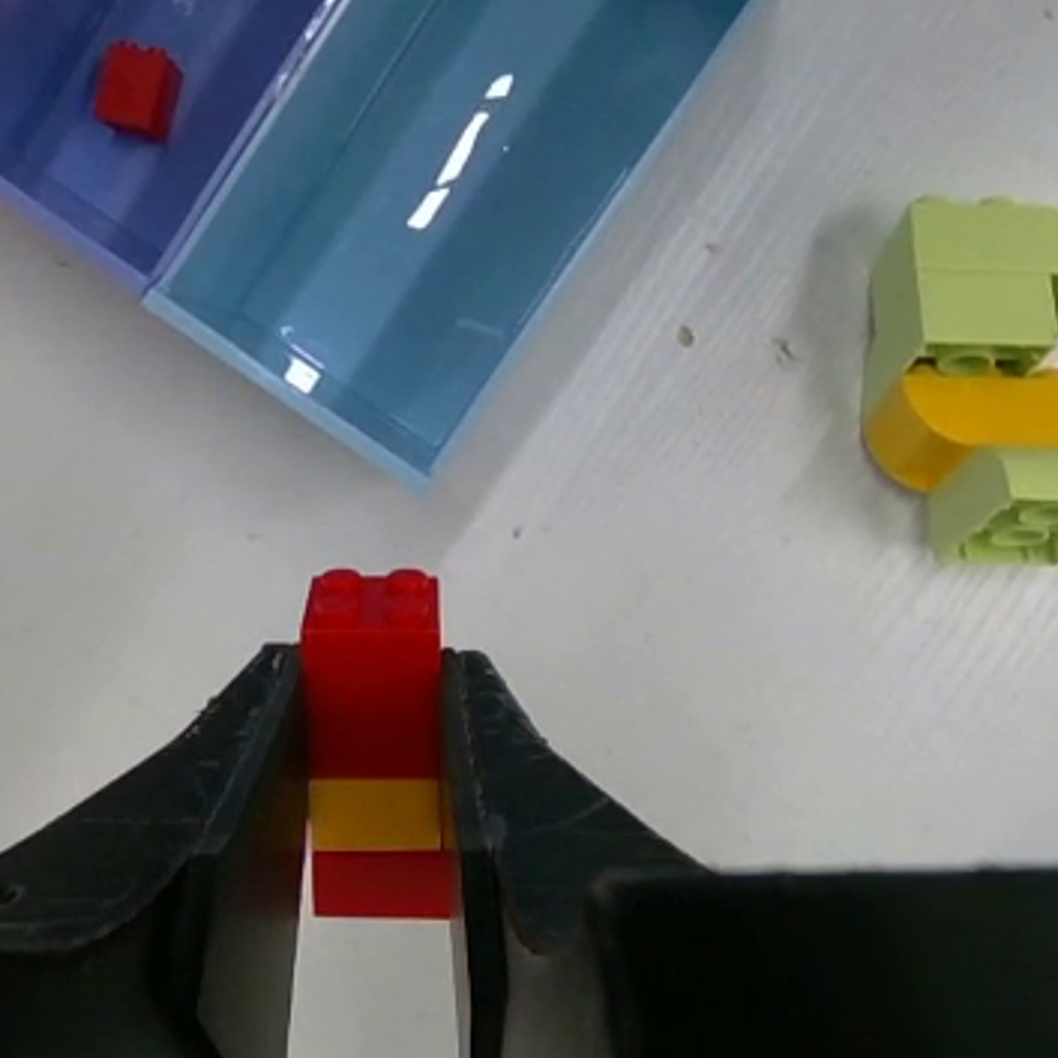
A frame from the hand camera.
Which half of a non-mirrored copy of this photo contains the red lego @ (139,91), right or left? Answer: left
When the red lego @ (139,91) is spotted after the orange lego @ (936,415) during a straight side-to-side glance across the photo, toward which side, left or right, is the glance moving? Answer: left
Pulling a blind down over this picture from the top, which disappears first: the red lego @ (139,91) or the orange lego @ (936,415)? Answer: the red lego
